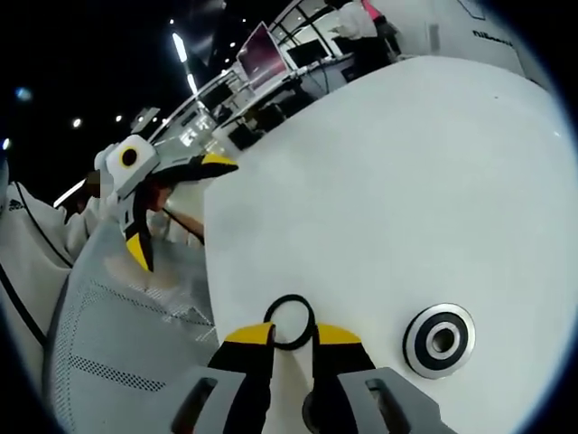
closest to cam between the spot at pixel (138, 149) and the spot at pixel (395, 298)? the spot at pixel (395, 298)
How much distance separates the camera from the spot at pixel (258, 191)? 295 mm
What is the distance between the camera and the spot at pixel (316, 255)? 163 mm
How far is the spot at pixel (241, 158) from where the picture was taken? 480 mm
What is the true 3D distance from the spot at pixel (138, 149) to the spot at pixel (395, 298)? 309 mm
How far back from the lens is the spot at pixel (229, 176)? 435 mm
